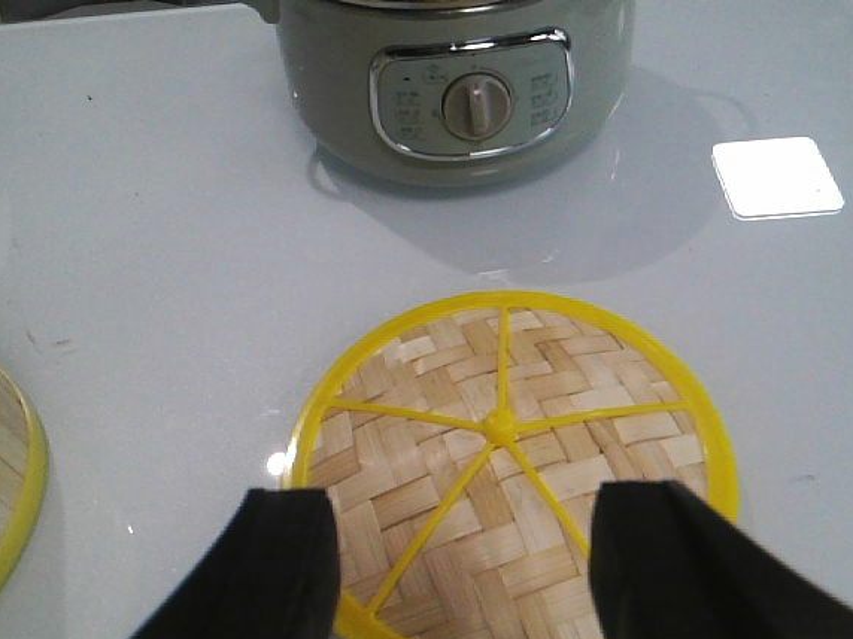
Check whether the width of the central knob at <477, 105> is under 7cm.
yep
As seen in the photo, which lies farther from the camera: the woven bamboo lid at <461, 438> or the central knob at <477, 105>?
the central knob
